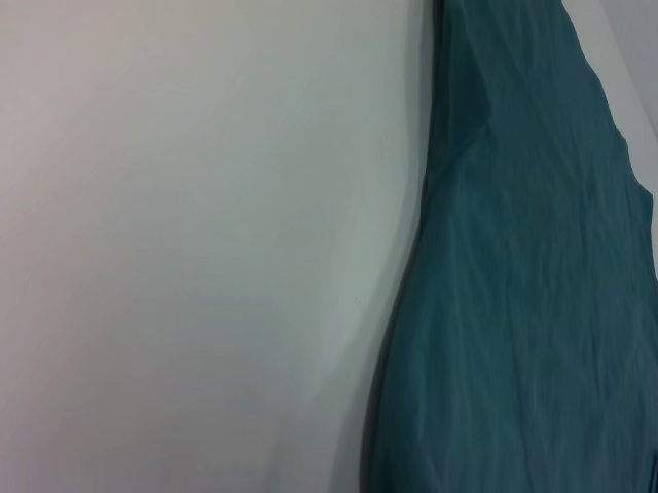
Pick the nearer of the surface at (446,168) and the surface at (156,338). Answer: surface at (156,338)
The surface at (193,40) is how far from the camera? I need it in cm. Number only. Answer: 19
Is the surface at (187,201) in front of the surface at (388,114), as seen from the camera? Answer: Yes.
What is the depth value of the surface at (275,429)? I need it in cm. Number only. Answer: 18
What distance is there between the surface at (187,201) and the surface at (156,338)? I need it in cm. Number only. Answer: 4
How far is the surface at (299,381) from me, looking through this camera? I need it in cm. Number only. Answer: 19
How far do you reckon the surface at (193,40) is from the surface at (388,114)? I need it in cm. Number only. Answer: 12
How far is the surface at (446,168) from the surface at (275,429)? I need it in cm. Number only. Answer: 17
